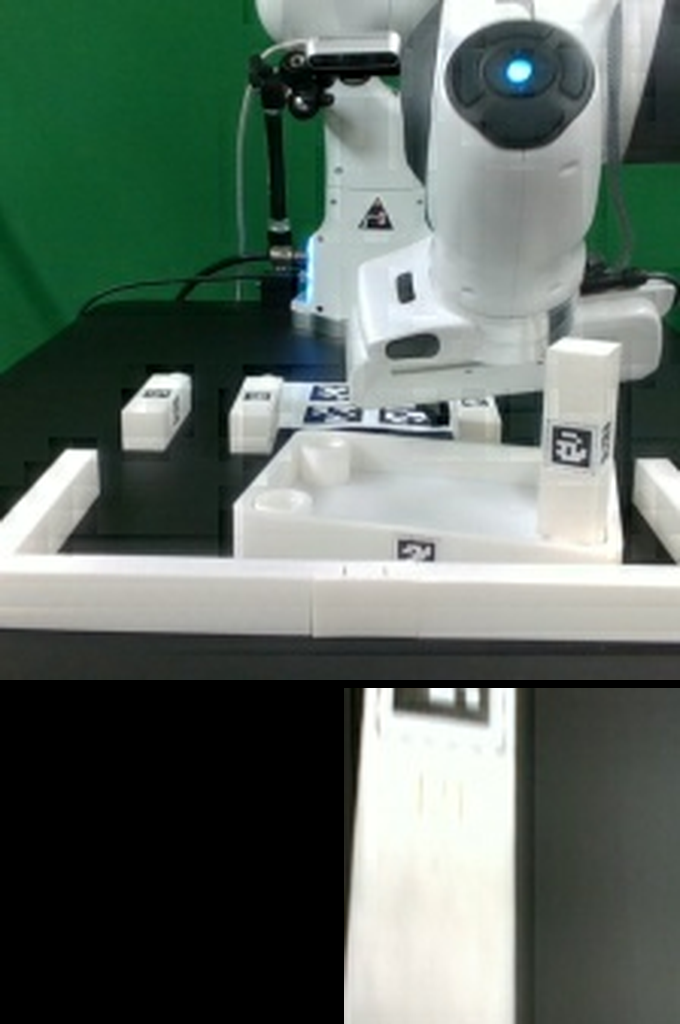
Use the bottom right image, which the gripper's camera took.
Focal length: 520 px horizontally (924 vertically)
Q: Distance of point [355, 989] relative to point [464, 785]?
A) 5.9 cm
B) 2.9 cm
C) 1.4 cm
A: B) 2.9 cm
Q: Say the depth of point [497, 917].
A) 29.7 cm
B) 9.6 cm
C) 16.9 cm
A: B) 9.6 cm
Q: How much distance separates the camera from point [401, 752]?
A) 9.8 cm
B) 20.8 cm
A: A) 9.8 cm
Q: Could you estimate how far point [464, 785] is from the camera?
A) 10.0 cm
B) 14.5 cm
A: A) 10.0 cm
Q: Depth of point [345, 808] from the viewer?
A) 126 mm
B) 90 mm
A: A) 126 mm
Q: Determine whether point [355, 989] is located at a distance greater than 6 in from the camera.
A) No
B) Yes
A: A) No
